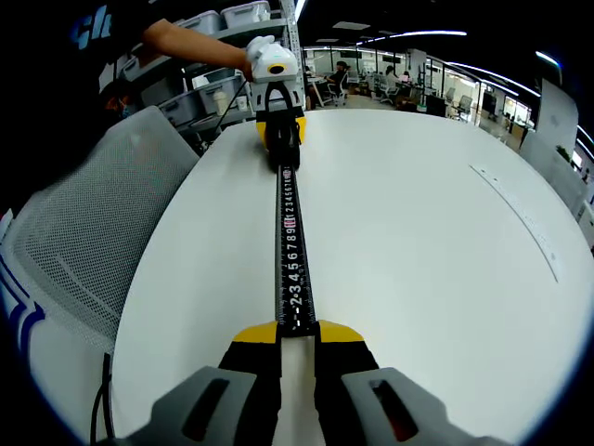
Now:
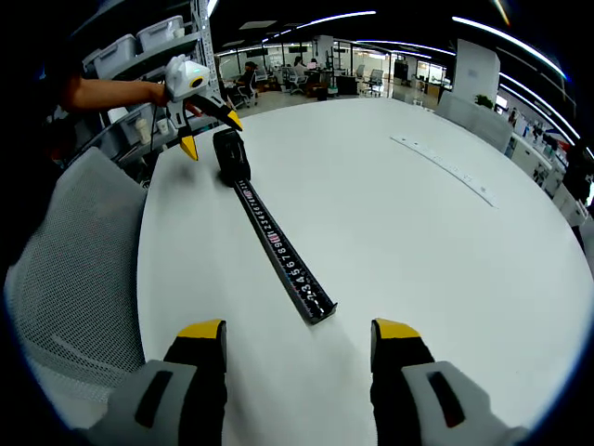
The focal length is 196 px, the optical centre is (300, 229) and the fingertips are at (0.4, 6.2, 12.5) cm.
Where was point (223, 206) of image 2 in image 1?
[260, 187]
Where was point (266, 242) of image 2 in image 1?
[279, 224]
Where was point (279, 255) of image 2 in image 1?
[286, 242]
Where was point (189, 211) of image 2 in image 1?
[226, 185]
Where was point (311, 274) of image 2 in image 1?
[308, 275]
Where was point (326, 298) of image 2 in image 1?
[311, 311]
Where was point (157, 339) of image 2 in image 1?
[141, 297]
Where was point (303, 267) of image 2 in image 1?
[305, 264]
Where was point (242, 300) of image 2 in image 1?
[229, 288]
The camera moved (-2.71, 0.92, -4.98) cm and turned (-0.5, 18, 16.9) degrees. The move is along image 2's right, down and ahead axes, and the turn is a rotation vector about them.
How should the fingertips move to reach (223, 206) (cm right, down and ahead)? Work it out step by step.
Same point in image 1: (260, 187)
Lens distortion: too large to triangulate
Depth by eye ~ 27.6 cm
Right of the camera ~ -11.6 cm
Down from the camera ~ -3.4 cm
From the fingertips = (right, down, depth) - fingertips = (-11.6, -3.4, 27.6) - (0.4, 6.2, 12.5) = (-12.0, -9.6, 15.1) cm
Between the fingers? no
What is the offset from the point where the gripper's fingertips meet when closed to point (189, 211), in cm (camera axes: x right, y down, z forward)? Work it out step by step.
Same point in image 1: (226, 185)
Lens distortion: too large to triangulate
Depth by eye ~ 27.7 cm
Right of the camera ~ -17.7 cm
Down from the camera ~ -2.9 cm
From the fingertips = (right, down, depth) - fingertips = (-17.7, -2.9, 27.7) - (0.4, 6.2, 12.5) = (-18.1, -9.1, 15.2) cm
Between the fingers? no
